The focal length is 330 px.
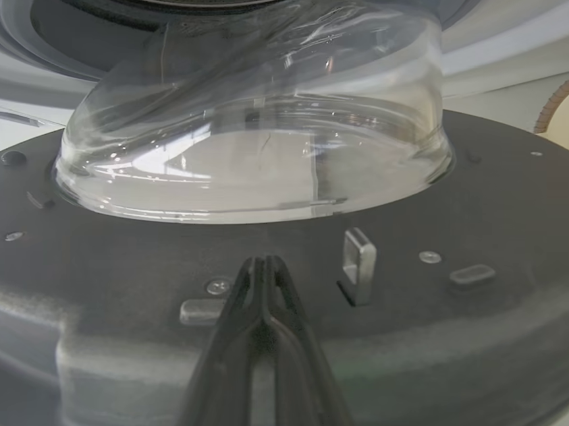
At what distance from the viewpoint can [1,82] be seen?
0.225m

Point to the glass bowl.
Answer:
[254,136]

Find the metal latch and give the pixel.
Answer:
[358,263]

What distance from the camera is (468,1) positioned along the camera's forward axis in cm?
26.0

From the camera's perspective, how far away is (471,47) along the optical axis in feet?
1.094

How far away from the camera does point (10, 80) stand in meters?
0.227

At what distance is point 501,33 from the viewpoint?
305 mm
